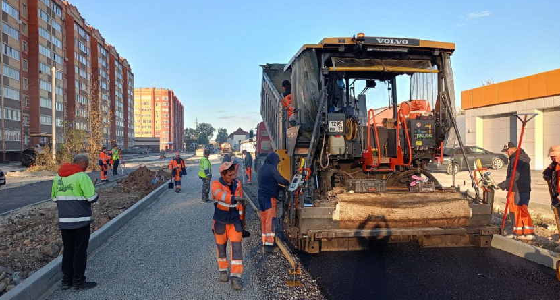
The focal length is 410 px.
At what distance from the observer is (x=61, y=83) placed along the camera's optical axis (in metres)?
56.0

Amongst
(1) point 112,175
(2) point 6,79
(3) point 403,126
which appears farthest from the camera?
(2) point 6,79

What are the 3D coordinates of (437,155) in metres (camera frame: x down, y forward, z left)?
(0.09, 7.01, -2.69)

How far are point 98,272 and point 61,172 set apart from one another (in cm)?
149

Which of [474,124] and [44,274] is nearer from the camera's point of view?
[44,274]

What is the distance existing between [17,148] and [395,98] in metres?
46.5

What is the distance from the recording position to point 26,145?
150ft

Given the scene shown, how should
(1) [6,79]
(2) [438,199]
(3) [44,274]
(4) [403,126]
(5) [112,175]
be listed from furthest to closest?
(1) [6,79]
(5) [112,175]
(4) [403,126]
(2) [438,199]
(3) [44,274]

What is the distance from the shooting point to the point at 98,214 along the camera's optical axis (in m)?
9.78

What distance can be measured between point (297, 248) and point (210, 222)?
11.6 feet

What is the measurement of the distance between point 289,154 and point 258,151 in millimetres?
13182

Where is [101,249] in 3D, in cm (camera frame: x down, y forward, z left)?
(162, 666, 289)

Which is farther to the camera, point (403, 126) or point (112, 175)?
point (112, 175)

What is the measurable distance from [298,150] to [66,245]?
380 cm

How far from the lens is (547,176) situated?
5449mm

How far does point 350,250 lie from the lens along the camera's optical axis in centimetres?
606

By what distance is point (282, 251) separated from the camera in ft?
20.9

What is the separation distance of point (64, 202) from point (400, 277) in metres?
4.17

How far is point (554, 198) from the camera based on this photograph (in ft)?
16.9

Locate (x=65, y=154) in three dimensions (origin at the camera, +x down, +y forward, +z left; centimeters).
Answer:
(26, 2622, 1369)

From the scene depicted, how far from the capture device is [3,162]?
3962 cm

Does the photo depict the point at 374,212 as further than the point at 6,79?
No

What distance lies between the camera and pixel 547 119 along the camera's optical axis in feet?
69.4
